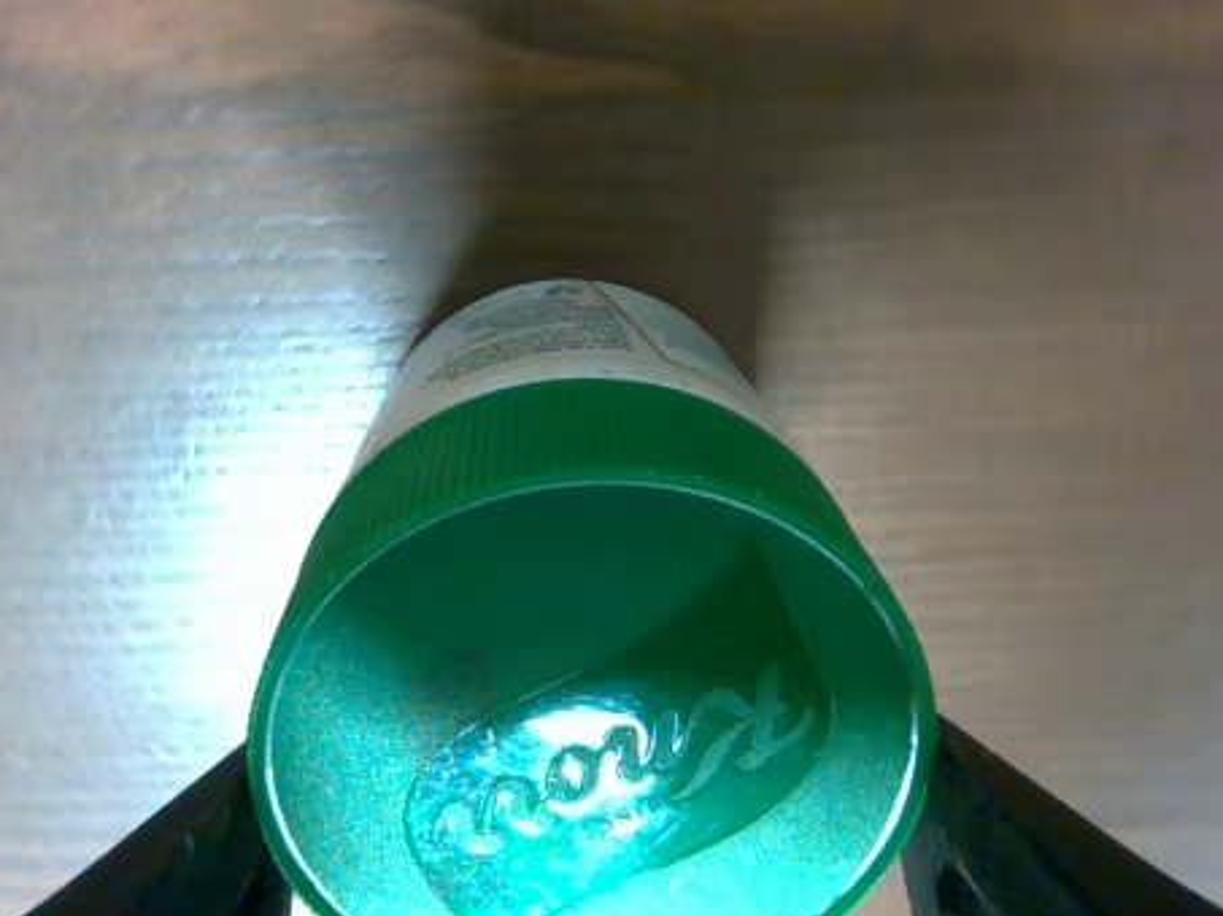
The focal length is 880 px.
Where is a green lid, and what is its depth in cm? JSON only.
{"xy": [592, 733], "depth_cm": 7.9}
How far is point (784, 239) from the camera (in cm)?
14.8
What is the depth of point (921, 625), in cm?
18.0
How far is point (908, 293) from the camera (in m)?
0.153
